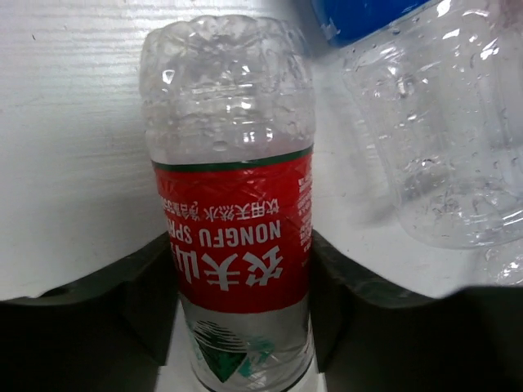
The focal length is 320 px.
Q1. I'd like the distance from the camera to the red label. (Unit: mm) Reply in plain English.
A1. 95 mm or so.

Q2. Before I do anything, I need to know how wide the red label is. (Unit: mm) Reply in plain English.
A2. Probably around 49 mm.

